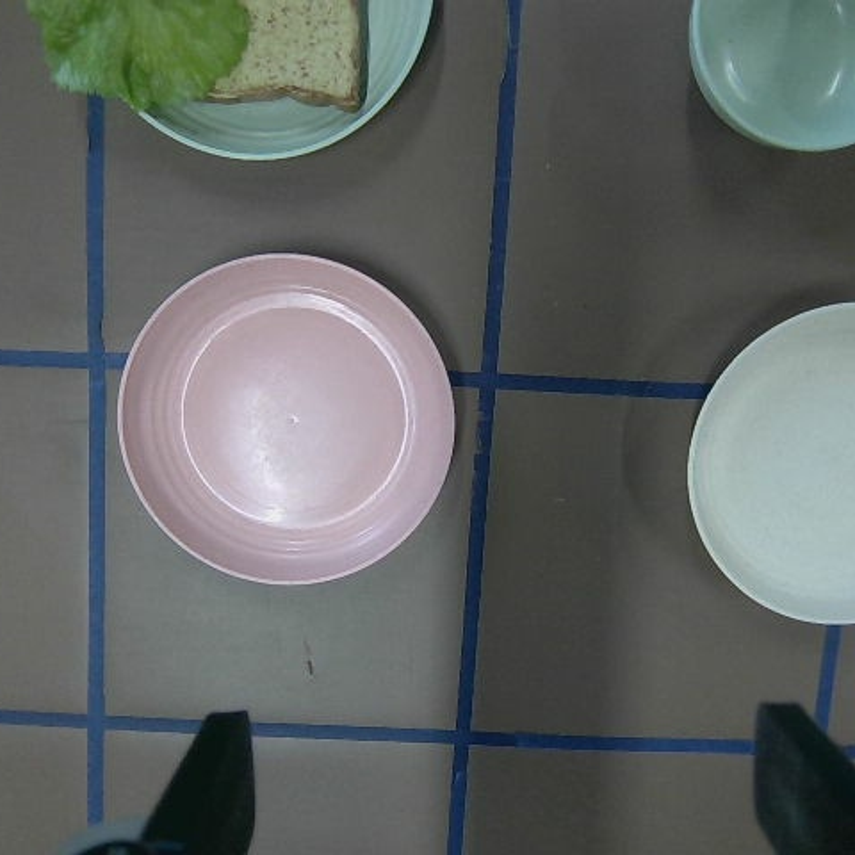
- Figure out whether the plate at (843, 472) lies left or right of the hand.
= right
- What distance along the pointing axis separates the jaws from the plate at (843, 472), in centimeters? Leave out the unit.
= 37.0
